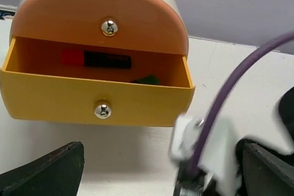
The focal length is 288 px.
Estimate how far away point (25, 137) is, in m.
0.45
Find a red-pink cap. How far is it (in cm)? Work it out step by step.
Pixel: (72, 57)
Opposite edges: (61, 57), (83, 57)
Size in the image = 83 - 61 = 22 px
Actual size ~ 3.1 cm
Depth = focal length * actual size / size in the image = 288 * 3.1 / 22 = 40.6 cm
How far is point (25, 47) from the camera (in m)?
0.36
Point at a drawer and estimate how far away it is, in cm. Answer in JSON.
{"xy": [54, 95], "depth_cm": 32.8}
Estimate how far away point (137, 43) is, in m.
0.36
